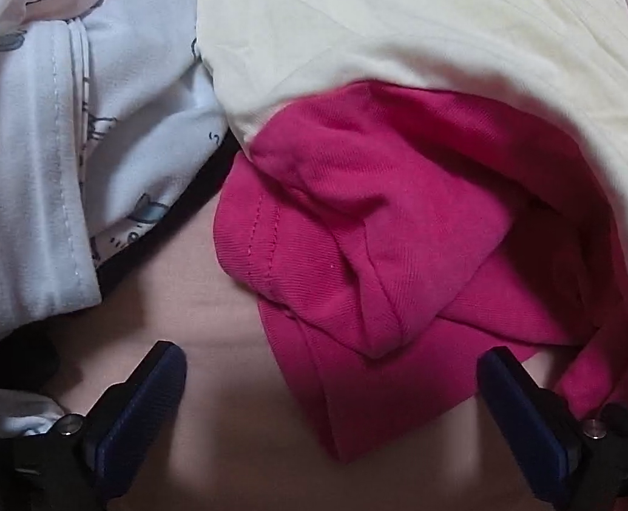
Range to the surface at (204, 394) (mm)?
approx. 108 millimetres
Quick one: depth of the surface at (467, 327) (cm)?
approx. 11.5 centimetres
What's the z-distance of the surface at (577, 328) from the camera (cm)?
approx. 11.1 centimetres
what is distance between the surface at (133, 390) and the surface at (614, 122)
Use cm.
approx. 26.8 centimetres
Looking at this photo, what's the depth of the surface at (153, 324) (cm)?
approx. 11.2 centimetres
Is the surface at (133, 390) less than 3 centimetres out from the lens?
no
